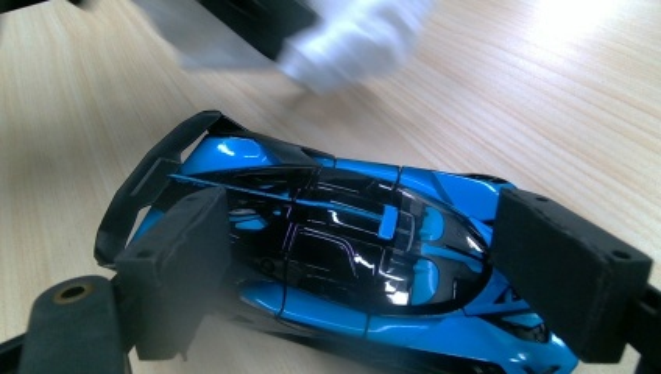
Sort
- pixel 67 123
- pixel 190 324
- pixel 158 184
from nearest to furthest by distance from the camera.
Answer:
pixel 190 324 → pixel 158 184 → pixel 67 123

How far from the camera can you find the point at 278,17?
0.119 meters

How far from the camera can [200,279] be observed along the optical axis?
0.070 m

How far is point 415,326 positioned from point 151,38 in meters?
0.265

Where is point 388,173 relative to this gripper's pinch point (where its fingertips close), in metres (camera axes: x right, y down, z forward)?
(0.012, -0.011, 0.005)

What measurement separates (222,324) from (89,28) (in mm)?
273

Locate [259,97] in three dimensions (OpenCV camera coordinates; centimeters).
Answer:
(-4.1, -5.2, 19.6)

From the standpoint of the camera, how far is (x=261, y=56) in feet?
0.463

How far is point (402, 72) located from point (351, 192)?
12.0 cm

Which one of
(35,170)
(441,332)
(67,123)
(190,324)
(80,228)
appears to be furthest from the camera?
(67,123)

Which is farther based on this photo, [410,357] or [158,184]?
[158,184]

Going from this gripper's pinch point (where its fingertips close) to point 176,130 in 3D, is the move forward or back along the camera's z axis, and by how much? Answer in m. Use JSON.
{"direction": "forward", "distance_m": 0.020}

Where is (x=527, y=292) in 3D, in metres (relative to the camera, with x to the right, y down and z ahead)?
(0.047, 0.025, 0.079)

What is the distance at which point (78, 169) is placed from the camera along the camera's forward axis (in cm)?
16.9

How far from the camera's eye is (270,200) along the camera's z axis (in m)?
0.111

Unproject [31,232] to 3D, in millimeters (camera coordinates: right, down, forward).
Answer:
(-130, 20, 146)

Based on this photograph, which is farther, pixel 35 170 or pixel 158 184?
pixel 35 170

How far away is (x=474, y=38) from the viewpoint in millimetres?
220

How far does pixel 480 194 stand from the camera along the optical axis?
11.2 cm

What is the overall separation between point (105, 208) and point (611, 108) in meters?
0.252

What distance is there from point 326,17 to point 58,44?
244 mm

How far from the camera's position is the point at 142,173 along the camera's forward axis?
120mm

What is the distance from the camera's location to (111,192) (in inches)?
6.21

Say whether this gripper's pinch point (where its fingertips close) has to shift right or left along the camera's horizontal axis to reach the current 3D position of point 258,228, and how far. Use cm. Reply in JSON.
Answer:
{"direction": "left", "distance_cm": 3.1}

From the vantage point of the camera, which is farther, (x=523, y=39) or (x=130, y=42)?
(x=130, y=42)

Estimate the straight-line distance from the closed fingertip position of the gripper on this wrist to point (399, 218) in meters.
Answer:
0.015

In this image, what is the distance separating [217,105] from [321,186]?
0.112m
